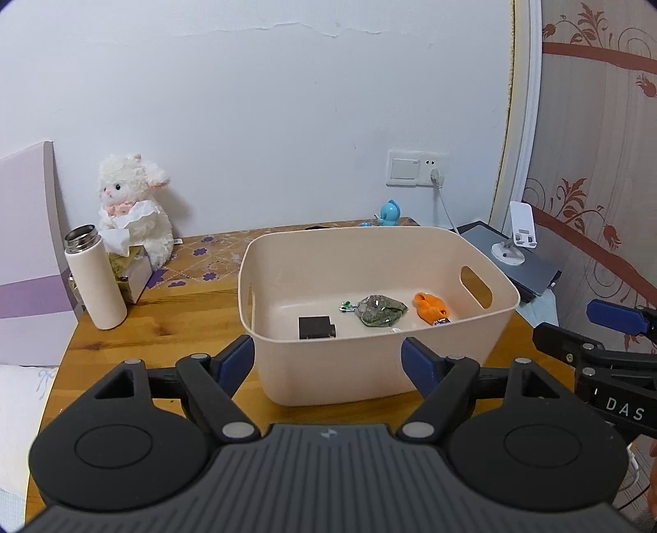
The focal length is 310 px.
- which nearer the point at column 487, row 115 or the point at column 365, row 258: the point at column 365, row 258
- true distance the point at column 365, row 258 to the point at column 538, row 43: 857 mm
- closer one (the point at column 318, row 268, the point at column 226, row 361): the point at column 226, row 361
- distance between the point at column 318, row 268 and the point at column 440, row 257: 185 mm
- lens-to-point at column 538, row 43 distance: 549 mm
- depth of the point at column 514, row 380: 77 mm
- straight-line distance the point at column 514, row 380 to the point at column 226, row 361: 103 mm
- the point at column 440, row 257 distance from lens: 444 mm
